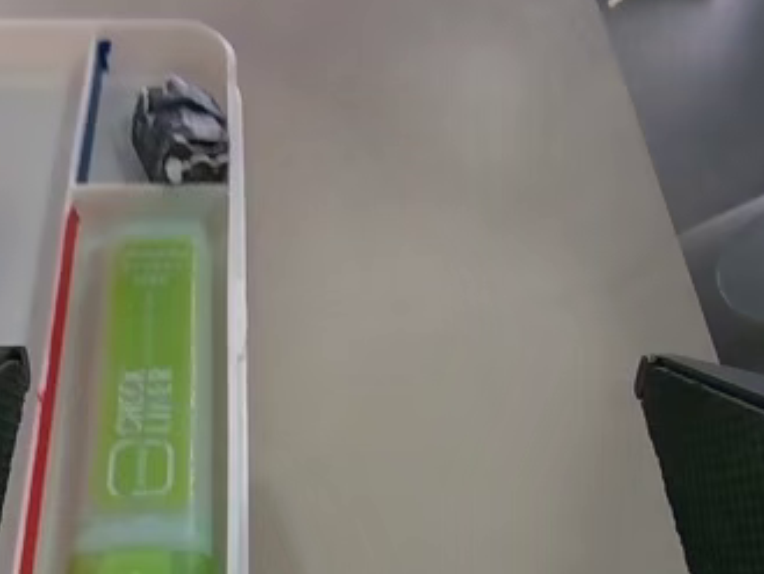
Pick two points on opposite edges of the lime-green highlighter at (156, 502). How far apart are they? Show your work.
True size ≈ 2.3 cm
Endpoints: (79, 498), (209, 505)
Apparent size = √((209 − 79)² + (505 − 498)²) = 130 px
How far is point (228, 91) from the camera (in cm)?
22.2
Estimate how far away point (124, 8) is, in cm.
26.1
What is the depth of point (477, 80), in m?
0.250
